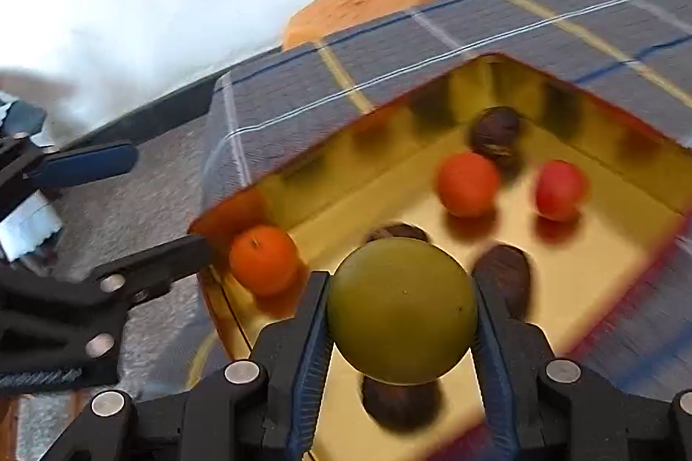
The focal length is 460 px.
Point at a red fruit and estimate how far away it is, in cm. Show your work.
Pixel: (561, 188)
Edge pixels: (548, 219), (572, 163)
Size in the image = √((572 − 548)² + (219 − 163)²) = 61 px
Actual size ≈ 3.3 cm
Distance from the camera = focal length × actual size ÷ size in the image = 460 × 3.3 ÷ 61 = 24.9 cm
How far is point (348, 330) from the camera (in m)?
0.098
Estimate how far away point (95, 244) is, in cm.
126.6
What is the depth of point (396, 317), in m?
0.094
